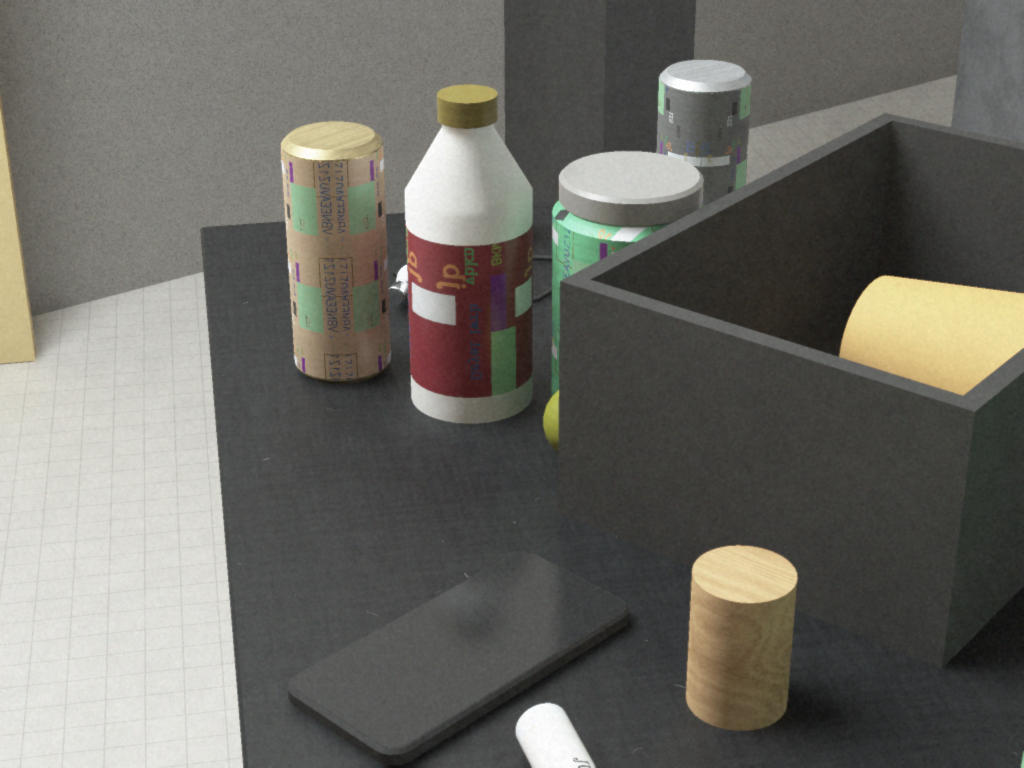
Find the depth of the bottle located at (470,267). Give it in centimetres. Round it. Format: JSON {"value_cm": 89}
Find the depth of pixel (727,523). Give it in centimetres. Round it. Format: JSON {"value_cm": 78}
Find the depth of the can located at (337,251). Give it in centimetres. Round it. Format: JSON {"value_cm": 93}
Find the depth of the cylinder located at (740,637). Give it in centimetres. Round it. Format: JSON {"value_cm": 68}
